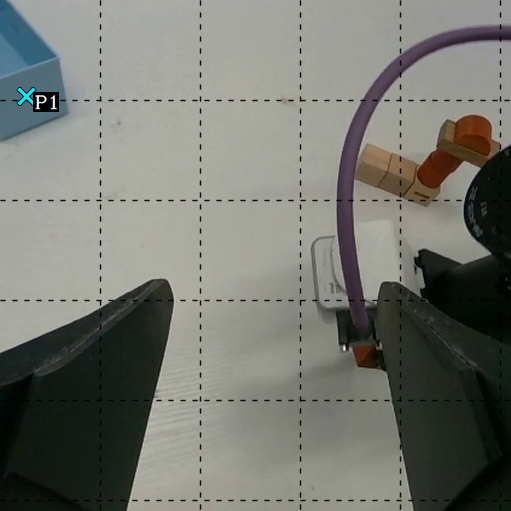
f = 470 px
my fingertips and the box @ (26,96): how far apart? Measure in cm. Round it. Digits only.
39
